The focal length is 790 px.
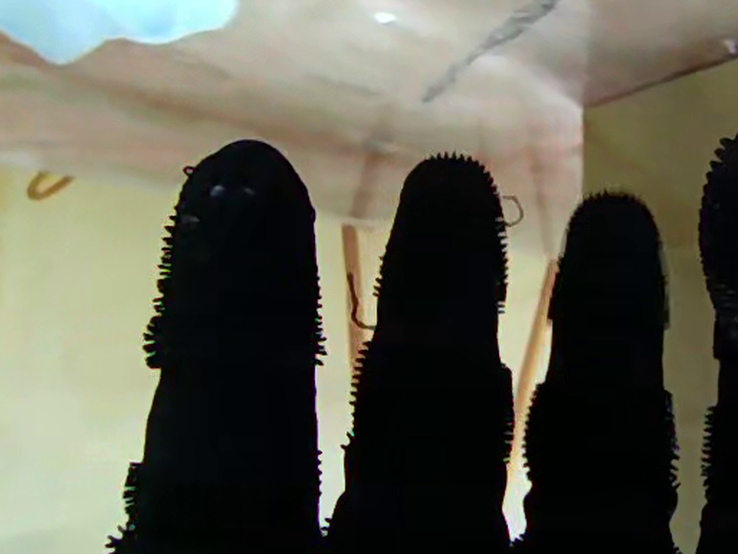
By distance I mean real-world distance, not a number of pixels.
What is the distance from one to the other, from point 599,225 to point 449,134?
0.208 m

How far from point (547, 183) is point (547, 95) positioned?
10.8cm

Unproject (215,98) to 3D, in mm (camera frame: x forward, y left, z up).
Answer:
(299, 52, 64)

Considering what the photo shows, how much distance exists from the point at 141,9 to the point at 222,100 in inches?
3.29

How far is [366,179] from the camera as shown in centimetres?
39.1

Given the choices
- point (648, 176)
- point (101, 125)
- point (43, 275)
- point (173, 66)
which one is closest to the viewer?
point (648, 176)

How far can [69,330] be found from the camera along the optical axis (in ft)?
1.587

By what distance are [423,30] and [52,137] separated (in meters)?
0.213

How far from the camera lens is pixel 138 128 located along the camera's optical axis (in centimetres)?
34.7

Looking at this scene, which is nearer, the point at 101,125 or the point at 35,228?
the point at 101,125

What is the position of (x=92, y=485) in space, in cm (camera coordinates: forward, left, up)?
(47.7, 13.9, -10.9)

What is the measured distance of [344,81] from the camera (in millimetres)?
266

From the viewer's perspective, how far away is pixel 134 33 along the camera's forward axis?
0.760ft

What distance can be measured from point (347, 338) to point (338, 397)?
0.125 feet

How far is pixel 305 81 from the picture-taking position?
271mm

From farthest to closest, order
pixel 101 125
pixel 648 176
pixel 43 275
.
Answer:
pixel 43 275 > pixel 101 125 > pixel 648 176

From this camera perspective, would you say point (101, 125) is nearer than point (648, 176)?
No

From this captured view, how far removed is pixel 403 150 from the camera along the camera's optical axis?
0.335 meters

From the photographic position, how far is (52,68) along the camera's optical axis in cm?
29.0

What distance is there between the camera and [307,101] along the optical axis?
29.0 centimetres

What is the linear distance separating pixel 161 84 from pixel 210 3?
0.086m

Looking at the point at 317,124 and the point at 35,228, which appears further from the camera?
the point at 35,228

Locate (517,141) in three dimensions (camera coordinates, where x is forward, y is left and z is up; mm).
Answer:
(303, -58, 53)
